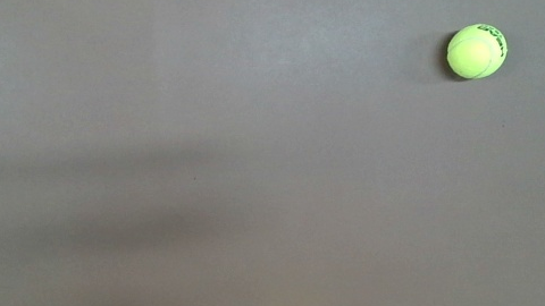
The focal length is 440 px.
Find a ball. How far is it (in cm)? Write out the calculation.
Location: (478, 48)
Endpoints: (477, 24), (477, 78)
Span in the image = 78 - 24 = 54 px
Actual span ≈ 6.6 cm
Depth = focal length × actual span / span in the image = 440 × 6.6 / 54 = 53.8 cm
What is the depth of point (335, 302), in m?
0.65
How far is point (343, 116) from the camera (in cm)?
59.6
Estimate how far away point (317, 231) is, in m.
0.63
